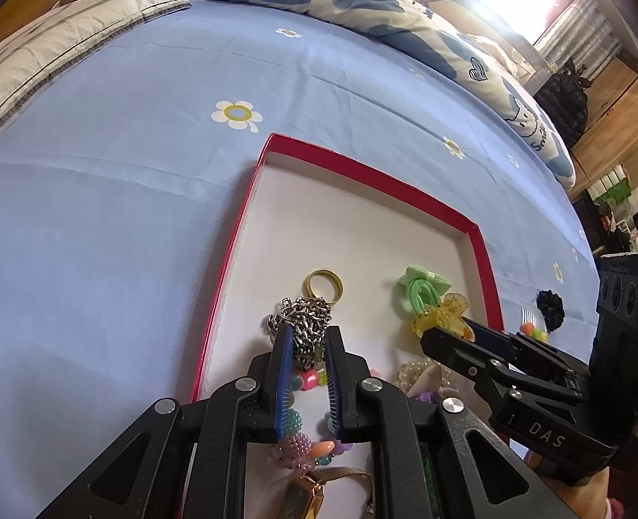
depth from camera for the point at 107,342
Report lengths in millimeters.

roughly 98 mm

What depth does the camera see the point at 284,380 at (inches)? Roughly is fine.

roughly 3 in

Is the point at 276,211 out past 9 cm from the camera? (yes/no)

yes

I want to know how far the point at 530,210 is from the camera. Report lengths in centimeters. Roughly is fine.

roughly 41 cm

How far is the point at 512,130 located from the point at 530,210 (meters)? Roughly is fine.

roughly 0.48 m

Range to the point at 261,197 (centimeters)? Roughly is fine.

roughly 18 cm

